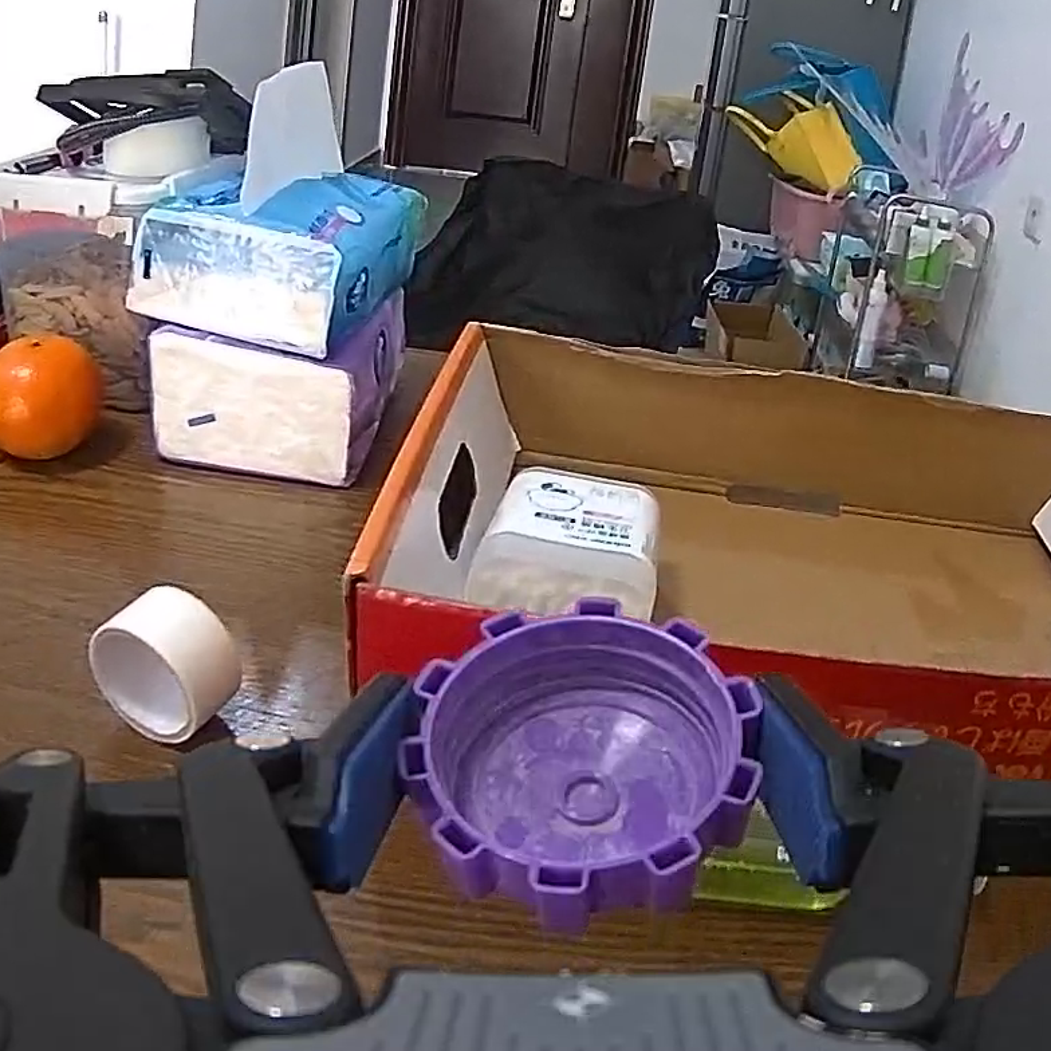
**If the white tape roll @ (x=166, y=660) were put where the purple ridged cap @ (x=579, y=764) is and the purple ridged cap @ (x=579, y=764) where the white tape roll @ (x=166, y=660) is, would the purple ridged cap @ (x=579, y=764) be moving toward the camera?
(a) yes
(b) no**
(b) no

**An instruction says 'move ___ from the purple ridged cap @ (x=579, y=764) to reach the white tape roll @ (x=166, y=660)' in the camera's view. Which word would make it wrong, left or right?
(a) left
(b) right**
(b) right

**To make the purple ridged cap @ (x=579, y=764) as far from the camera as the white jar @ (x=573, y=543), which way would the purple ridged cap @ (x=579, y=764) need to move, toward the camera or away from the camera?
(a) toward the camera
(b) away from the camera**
(b) away from the camera

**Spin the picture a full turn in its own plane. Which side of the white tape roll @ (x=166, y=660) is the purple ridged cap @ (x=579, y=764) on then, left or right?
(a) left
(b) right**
(b) right

